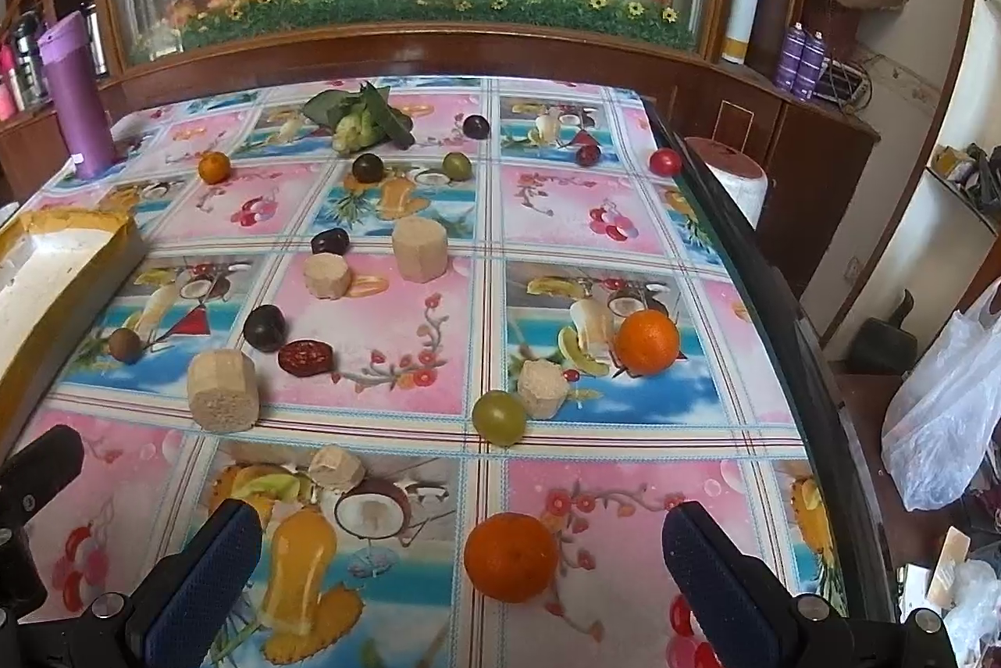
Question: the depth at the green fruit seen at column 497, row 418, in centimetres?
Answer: Roughly 21.4 cm

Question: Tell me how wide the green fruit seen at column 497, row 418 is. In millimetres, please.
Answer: Roughly 25 mm

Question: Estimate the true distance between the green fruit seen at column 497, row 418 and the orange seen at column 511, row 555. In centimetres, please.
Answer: Roughly 6.8 cm

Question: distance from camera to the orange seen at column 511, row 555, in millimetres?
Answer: Roughly 162 mm

